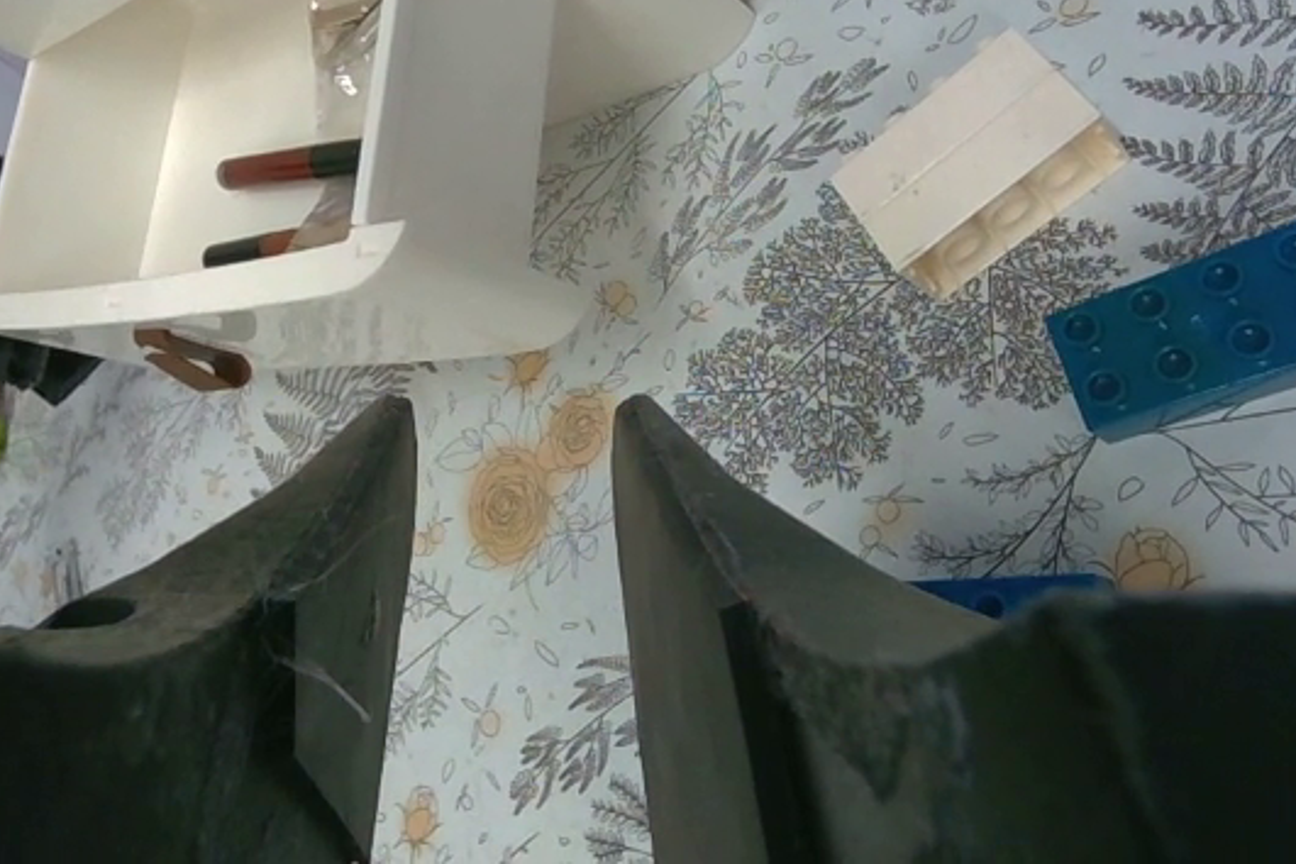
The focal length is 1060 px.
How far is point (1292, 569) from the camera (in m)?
0.237
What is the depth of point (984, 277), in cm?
30.3
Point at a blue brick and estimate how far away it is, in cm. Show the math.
Position in the image: (1243, 325)
Opposite edges: (1194, 262), (1246, 399)
Apparent span = √((1246 − 1194)² + (399 − 262)²) = 147 px
True span ≈ 3.3 cm
Distance from the camera = focal length × true span / apparent span = 1060 × 3.3 / 147 = 23.8 cm
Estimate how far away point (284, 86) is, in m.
0.425
